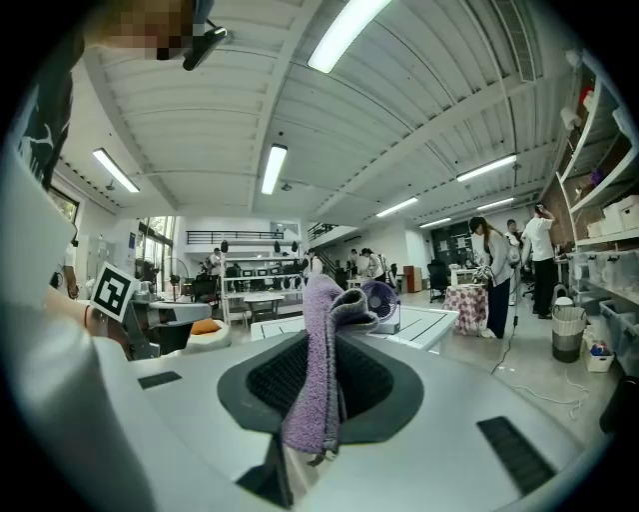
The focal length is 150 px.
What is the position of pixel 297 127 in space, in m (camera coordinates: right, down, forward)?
(-0.344, -1.744, 1.649)

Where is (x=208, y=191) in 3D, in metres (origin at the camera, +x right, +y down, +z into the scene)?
(-2.530, -1.450, 2.711)

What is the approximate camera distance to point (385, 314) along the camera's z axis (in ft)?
1.644

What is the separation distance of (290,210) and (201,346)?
3.861 meters

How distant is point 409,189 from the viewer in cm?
335.2

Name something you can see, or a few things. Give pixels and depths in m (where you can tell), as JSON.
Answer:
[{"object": "fan", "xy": [381, 299], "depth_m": 0.511}, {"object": "table", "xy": [428, 325], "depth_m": 0.490}, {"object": "cloth", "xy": [322, 359]}]

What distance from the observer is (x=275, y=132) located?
1675mm

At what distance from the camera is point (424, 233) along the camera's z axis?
17.832 ft

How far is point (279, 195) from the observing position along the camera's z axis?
11.200ft

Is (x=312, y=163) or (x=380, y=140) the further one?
(x=312, y=163)

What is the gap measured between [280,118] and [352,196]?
8.512 feet

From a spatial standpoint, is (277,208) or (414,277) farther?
(414,277)

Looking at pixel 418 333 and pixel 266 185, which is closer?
pixel 418 333

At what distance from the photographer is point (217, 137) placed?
4.958ft

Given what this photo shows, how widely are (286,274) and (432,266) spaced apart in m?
3.783

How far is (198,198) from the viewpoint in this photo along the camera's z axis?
286.4 cm

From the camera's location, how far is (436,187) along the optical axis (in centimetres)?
311.7

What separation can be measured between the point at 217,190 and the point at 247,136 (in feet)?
5.558
